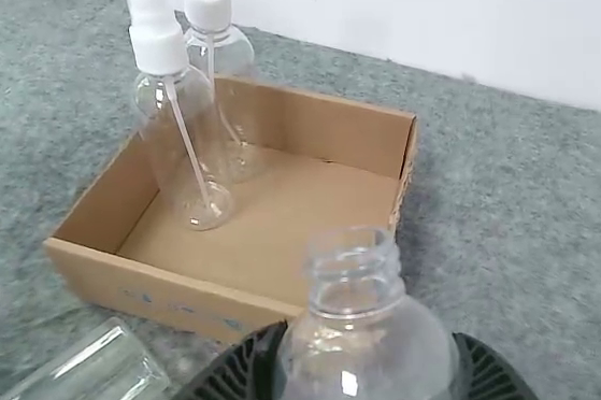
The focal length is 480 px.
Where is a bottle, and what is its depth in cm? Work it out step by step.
Position in the image: (367, 387)
Opposite edges: (276, 363), (458, 363)
Apparent size = 458 - 276 = 182 px
Real size: about 4.2 cm
Depth = focal length * real size / apparent size = 480 * 4.2 / 182 = 11.1 cm
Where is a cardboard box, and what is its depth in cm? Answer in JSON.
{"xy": [338, 154], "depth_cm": 34.3}
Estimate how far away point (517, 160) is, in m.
0.373
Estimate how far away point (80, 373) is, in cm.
24.5
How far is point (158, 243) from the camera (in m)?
0.295
